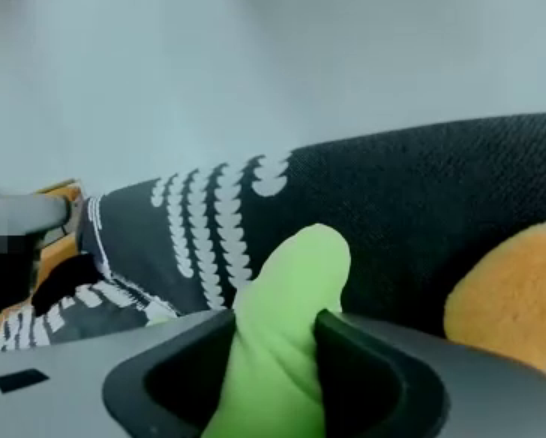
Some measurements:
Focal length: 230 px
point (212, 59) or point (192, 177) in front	Point (212, 59).
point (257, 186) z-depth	26.4 centimetres.
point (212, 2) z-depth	22.4 centimetres.
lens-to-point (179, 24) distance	26.3 centimetres.
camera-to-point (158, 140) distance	40.8 centimetres.
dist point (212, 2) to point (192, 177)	26.0 centimetres.
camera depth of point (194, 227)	34.3 centimetres.
